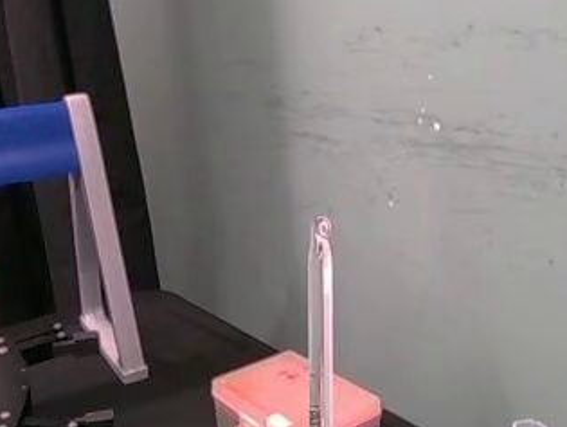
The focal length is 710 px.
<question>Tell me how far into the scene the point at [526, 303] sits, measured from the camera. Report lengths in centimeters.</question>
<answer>80.4</answer>
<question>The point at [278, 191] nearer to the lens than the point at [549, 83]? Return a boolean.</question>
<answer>False</answer>
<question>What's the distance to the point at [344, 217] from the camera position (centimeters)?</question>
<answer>104.0</answer>
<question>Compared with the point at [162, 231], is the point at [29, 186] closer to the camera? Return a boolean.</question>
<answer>True</answer>
